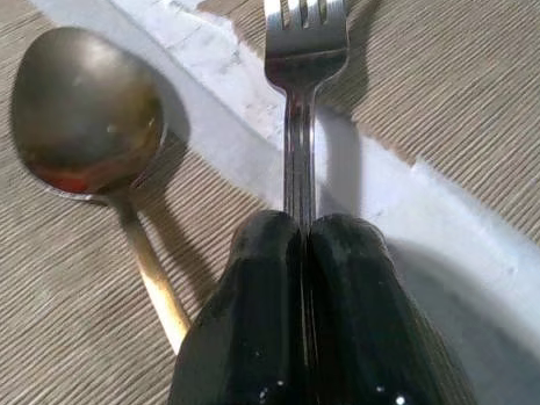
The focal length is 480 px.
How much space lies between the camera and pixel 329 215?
10.8 centimetres

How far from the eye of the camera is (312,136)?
0.127 meters

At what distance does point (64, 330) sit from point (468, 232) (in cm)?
9.6

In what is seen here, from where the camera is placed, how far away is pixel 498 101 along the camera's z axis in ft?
0.432

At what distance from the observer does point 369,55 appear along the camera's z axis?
14.4 centimetres

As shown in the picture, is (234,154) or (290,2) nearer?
(234,154)

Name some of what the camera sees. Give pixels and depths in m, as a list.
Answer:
- spoon (86, 110): 0.132 m
- silver fork (307, 52): 0.143 m

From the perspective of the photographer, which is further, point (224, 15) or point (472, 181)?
point (224, 15)

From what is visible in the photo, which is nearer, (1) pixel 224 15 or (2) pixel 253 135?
(2) pixel 253 135

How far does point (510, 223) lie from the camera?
0.113 meters

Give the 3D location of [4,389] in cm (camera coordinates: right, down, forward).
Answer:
(-5.6, 4.0, 9.9)

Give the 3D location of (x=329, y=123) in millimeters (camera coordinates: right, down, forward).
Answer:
(17, -22, 132)

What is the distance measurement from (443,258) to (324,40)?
75 millimetres

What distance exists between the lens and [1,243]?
4.59 inches

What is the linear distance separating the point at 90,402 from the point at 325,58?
109mm

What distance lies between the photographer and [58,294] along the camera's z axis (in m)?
0.109

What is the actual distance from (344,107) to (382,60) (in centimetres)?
2.2

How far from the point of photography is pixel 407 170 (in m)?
0.122
